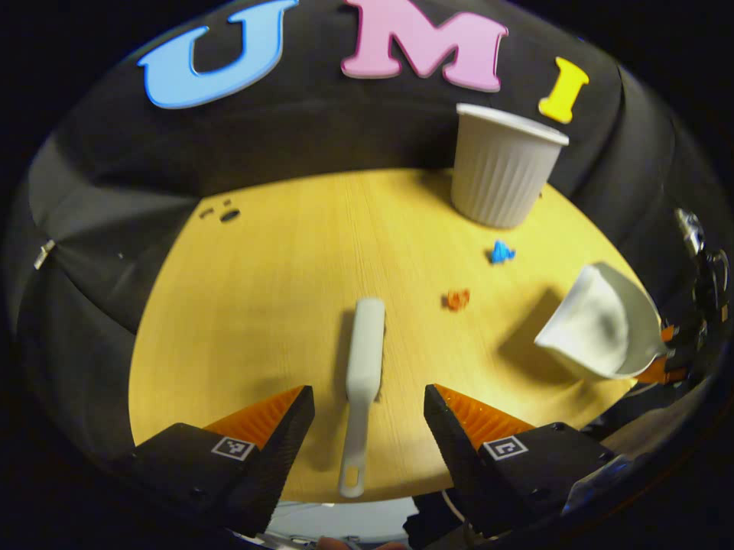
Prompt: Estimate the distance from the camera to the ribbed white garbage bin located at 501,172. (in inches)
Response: around 12.9 in

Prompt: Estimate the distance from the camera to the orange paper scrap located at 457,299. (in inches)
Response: around 12.3 in

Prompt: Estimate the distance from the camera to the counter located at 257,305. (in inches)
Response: around 12.8 in

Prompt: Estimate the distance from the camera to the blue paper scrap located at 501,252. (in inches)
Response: around 13.7 in

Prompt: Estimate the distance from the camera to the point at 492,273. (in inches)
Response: around 14.1 in

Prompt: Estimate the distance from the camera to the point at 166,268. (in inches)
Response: around 14.0 in

